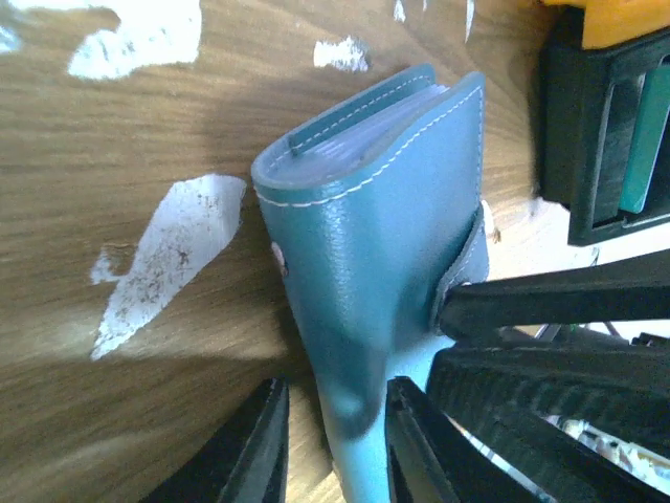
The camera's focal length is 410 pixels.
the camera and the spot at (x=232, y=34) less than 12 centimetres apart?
yes
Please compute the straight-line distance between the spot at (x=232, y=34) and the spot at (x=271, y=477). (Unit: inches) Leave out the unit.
3.3
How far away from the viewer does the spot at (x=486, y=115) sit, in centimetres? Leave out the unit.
16.3
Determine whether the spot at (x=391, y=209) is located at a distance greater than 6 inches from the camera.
no
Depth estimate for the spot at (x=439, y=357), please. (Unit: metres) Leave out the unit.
0.086
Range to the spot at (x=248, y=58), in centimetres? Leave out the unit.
7.2
